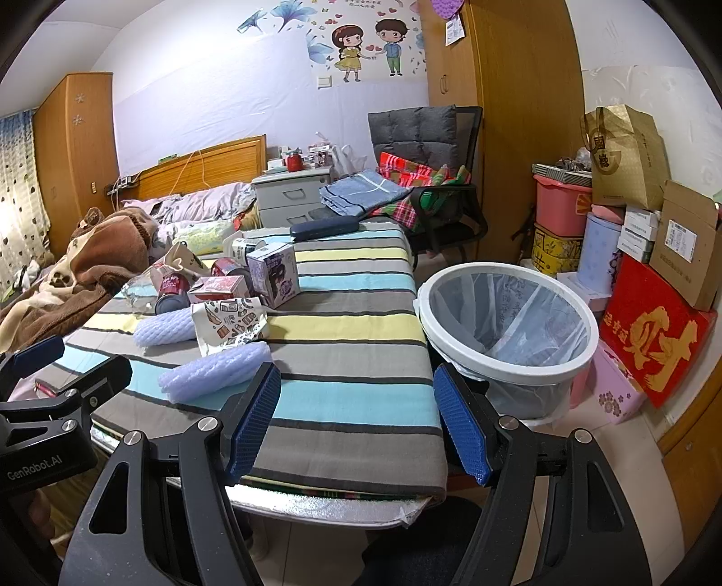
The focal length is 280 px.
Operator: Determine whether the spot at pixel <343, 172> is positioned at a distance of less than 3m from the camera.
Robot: Yes.
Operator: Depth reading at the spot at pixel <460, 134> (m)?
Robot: 0.76m.
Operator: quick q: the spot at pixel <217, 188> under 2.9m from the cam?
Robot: Yes.
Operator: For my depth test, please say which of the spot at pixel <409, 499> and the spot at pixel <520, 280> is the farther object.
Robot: The spot at pixel <520, 280>.
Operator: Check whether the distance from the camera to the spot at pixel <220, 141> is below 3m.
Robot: Yes.
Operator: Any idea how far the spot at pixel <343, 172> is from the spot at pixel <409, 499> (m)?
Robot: 1.55m.
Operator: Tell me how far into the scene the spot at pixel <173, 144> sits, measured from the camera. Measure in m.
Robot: 1.48m.
